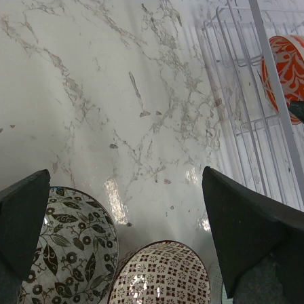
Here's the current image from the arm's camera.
Q1. From the camera, how far is the rack at pixel column 246, row 93, in cm? Use a full sentence.
A1. The camera depth at the rack at pixel column 246, row 93 is 43.2 cm.

Q2. So is the rack at pixel column 246, row 93 left of the fingers, or right of them? Use a full sentence.
A2. To grasp the rack at pixel column 246, row 93, the jaws have to slide right.

